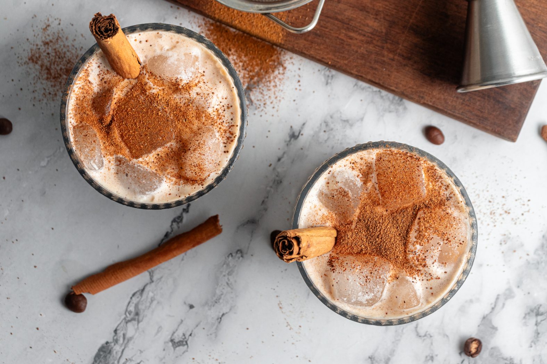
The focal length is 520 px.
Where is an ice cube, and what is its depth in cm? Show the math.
Position in the image: (357, 279)
Edges: (325, 280), (387, 278)
Size in the image = sqrt((387 - 325)^2 + (280 - 278)^2) = 62 px
True size: about 2.7 cm
Depth = focal length * true size / size in the image = 520 * 2.7 / 62 = 22.6 cm
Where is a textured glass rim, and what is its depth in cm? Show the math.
Position in the image: (241, 126)
Edges: (72, 162), (236, 74)
Size in the image = sqrt((236 - 72)^2 + (162 - 74)^2) = 186 px
True size: about 8.3 cm
Depth = focal length * true size / size in the image = 520 * 8.3 / 186 = 23.2 cm
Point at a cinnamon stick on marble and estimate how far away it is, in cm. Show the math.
Position in the image: (150, 257)
Edges: (75, 293), (220, 225)
Size in the image = sqrt((220 - 75)^2 + (293 - 225)^2) = 160 px
True size: about 8.2 cm
Depth = focal length * true size / size in the image = 520 * 8.2 / 160 = 26.6 cm
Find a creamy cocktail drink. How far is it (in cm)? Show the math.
Position in the image: (155, 120)
Edges: (79, 157), (233, 80)
Size in the image = sqrt((233 - 79)^2 + (157 - 80)^2) = 172 px
True size: about 7.5 cm
Depth = focal length * true size / size in the image = 520 * 7.5 / 172 = 22.7 cm
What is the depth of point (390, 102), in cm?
26.7
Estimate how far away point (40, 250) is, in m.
0.270
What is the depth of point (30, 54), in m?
0.263
